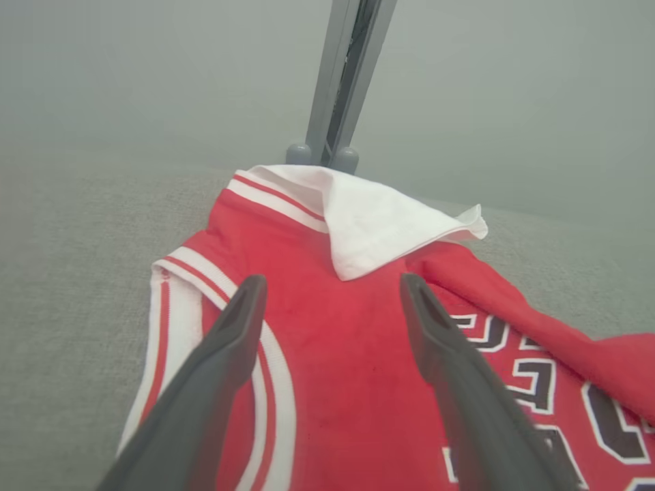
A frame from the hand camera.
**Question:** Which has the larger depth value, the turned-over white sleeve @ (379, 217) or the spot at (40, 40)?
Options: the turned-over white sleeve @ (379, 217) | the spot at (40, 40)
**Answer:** the spot at (40, 40)

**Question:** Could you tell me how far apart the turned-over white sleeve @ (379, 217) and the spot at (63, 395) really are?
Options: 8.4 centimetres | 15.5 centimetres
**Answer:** 15.5 centimetres

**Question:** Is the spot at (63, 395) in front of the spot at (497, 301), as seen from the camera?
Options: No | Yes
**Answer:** Yes

